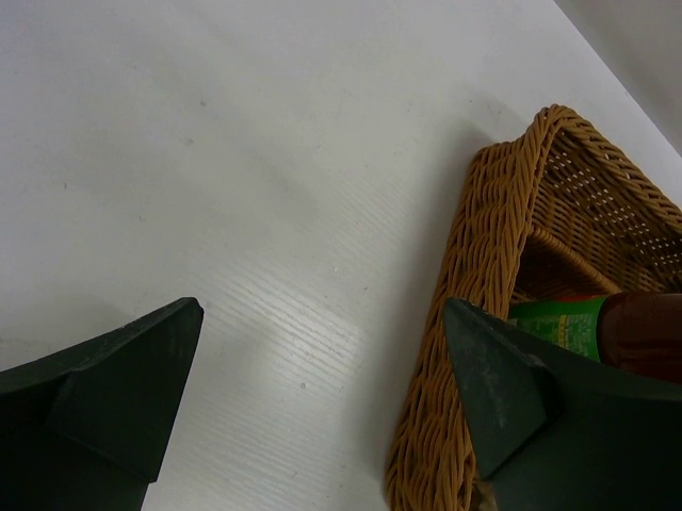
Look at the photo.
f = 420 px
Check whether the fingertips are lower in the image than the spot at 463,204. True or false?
True.

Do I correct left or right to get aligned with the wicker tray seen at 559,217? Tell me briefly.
Going by the photo, right.

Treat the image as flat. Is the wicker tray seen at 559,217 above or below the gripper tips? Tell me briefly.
The wicker tray seen at 559,217 appears above the gripper tips in the image.

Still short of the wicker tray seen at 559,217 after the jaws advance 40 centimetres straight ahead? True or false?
False

